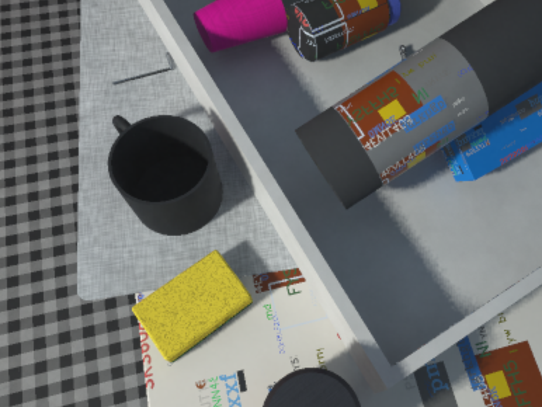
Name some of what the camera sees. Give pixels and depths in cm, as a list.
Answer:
- mug (166,173): 57.1 cm

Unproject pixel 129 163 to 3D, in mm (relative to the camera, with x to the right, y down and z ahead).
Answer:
(-136, -40, 535)

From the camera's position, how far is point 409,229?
539 millimetres

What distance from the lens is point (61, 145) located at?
1.458 meters

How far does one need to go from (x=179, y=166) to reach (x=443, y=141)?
278 millimetres

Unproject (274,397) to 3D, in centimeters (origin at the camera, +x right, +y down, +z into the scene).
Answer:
(0.3, 13.9, 38.2)

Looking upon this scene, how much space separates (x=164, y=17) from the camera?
22.18 inches

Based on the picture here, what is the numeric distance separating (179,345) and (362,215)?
0.220 m

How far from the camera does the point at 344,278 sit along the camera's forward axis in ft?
1.712

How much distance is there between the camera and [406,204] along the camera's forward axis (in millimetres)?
550

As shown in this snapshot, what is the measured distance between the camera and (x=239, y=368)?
49.7 centimetres

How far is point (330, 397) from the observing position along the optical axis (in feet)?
1.247

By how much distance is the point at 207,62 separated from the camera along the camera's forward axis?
62.8 centimetres

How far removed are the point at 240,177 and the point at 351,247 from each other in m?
0.141
